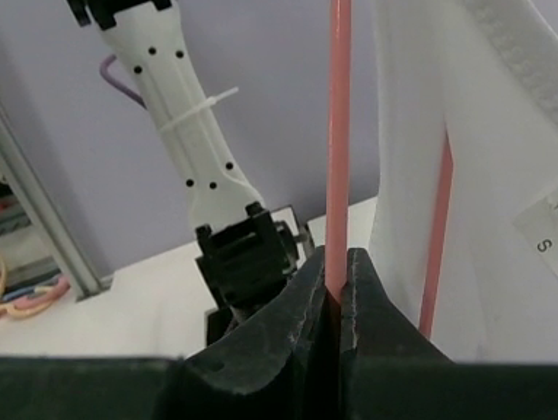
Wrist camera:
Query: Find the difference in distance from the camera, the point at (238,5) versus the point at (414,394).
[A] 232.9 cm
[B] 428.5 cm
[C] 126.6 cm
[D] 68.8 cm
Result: D
